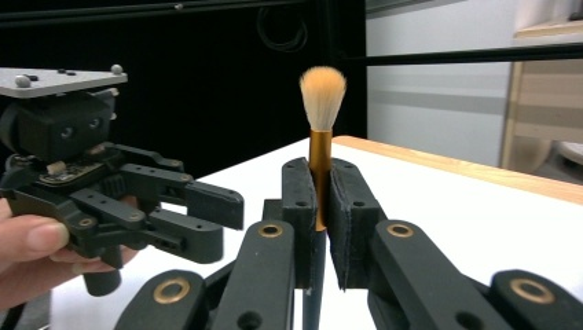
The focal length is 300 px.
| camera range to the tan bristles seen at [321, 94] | 3.4 inches |
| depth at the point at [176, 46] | 49.8 inches |
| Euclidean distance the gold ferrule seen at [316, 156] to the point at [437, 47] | 60.4 inches |
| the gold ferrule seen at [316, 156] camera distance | 3.9 inches |
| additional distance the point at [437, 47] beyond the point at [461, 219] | 40.6 inches |
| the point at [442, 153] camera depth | 60.9 inches |
